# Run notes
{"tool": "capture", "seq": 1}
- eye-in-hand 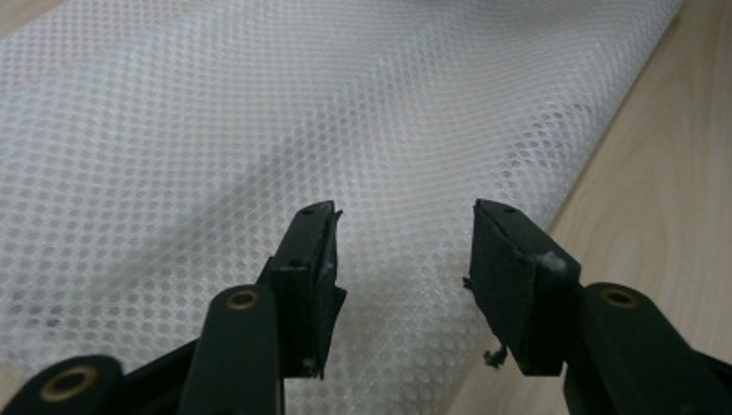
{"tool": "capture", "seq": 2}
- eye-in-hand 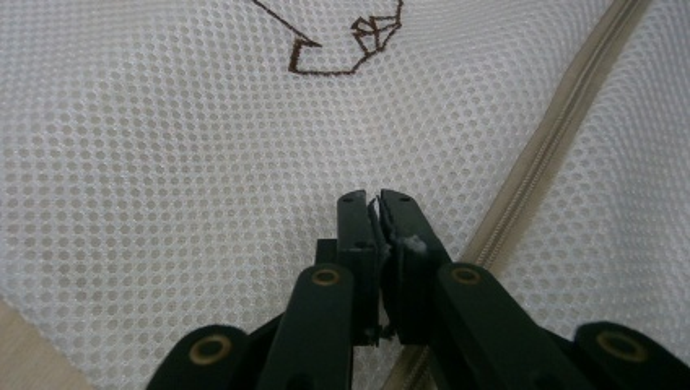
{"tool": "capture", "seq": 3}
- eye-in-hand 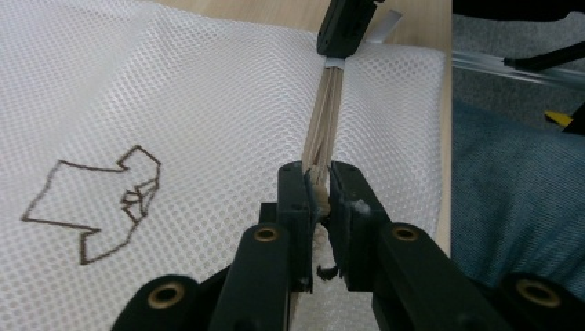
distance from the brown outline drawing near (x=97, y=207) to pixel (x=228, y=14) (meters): 0.172
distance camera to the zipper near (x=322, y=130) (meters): 0.174
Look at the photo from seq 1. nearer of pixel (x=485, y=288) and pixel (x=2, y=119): pixel (x=485, y=288)
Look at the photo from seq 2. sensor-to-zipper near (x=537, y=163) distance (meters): 0.105
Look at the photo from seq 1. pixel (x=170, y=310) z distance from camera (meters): 0.129
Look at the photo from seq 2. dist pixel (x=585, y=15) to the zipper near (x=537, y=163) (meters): 0.090
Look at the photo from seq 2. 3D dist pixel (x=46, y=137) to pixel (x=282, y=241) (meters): 0.078
